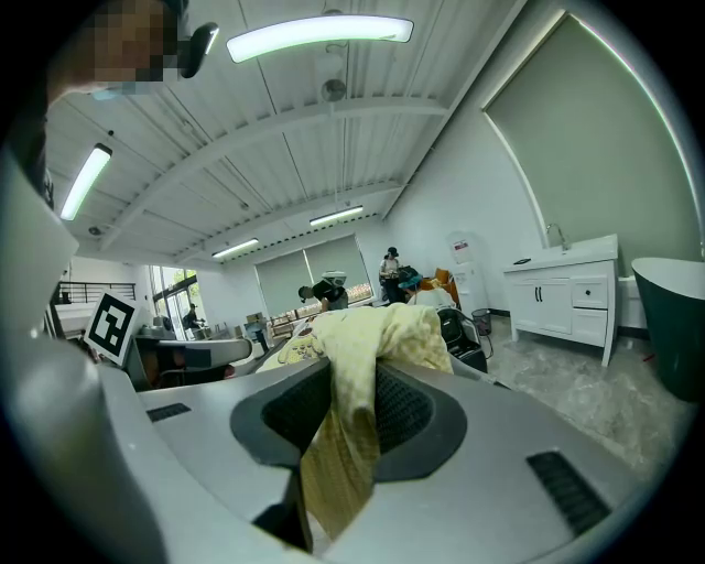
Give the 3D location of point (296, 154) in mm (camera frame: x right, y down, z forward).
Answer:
(-762, -1719, 1906)

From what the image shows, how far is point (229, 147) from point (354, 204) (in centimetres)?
310.4

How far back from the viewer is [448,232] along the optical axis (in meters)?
2.640

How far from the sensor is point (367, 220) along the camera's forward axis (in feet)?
16.044

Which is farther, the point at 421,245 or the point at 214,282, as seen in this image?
the point at 214,282

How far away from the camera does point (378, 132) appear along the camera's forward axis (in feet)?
6.181

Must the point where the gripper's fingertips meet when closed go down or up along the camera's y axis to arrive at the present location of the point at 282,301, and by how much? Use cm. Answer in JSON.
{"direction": "down", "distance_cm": 58.9}

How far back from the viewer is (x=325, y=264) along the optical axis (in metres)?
4.820

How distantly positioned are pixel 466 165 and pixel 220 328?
23.651ft

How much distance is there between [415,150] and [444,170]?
62.7 cm

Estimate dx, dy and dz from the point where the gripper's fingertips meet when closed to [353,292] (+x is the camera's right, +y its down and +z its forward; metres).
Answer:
(0.025, 0.314, 4.723)

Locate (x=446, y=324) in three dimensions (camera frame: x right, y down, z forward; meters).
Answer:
(0.702, 0.332, 1.122)

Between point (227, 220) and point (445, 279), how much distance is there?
4397 millimetres

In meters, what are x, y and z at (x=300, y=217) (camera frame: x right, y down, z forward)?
(-1.253, -1.498, 3.758)

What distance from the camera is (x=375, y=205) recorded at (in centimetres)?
431.5

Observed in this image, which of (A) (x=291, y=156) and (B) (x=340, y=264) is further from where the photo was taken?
(B) (x=340, y=264)

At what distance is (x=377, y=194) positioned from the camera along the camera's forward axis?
3753 millimetres

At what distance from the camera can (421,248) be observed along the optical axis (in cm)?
366.0

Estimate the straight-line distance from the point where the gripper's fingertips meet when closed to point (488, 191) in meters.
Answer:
2.611

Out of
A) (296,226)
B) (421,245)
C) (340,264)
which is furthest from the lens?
(340,264)

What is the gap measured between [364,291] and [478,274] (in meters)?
3.166

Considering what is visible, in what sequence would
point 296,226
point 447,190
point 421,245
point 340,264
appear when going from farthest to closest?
point 340,264 > point 296,226 > point 421,245 > point 447,190

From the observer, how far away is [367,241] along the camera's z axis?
4.857m

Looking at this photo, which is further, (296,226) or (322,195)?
(296,226)

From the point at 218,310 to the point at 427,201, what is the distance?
6.536 metres

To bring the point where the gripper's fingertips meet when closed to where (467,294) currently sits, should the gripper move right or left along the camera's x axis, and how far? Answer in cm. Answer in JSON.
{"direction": "right", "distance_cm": 168.1}

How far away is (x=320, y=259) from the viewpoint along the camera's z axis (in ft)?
15.780
